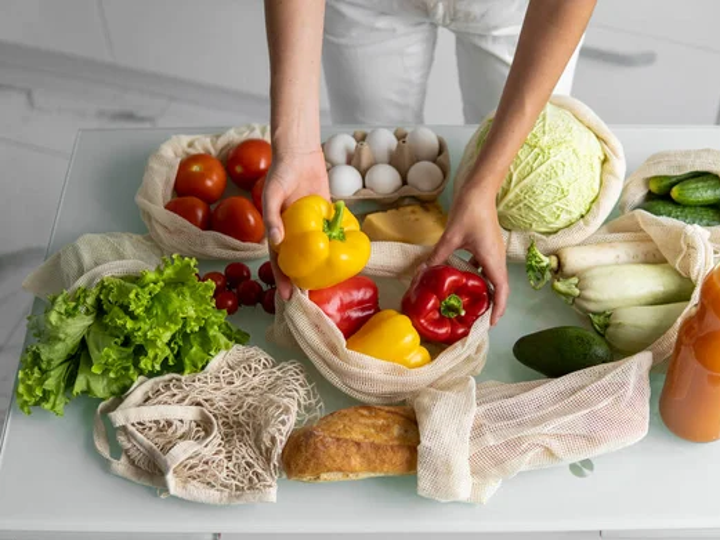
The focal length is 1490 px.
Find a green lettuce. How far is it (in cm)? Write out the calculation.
Position in the image: (122, 336)
Opposite edges: (20, 372), (213, 303)
Span in the image = √((213 − 20)² + (372 − 303)²) = 205 px
True span ≈ 20.4 cm
Depth = focal length × true span / span in the image = 1490 × 20.4 / 205 = 148.3 cm
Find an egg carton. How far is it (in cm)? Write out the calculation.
Position in the image: (398, 163)
Opposite edges: (326, 169), (449, 167)
Span in the image = √((449 − 326)² + (169 − 167)²) = 123 px
True span ≈ 14.0 cm
Depth = focal length × true span / span in the image = 1490 × 14.0 / 123 = 169.6 cm
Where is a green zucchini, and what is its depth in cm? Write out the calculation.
Position in the image: (623, 287)
Opposite edges: (553, 290), (693, 283)
Span in the image = √((693 − 553)² + (290 − 283)²) = 140 px
True span ≈ 14.4 cm
Depth = focal length × true span / span in the image = 1490 × 14.4 / 140 = 153.3 cm
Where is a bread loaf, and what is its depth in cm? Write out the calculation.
Position in the image: (354, 445)
Opposite edges: (282, 457), (419, 434)
Span in the image = √((419 − 282)² + (457 − 434)²) = 139 px
True span ≈ 13.3 cm
Depth = focal length × true span / span in the image = 1490 × 13.3 / 139 = 142.6 cm
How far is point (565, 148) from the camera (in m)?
1.584
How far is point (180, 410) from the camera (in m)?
1.459
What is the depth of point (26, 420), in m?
1.511
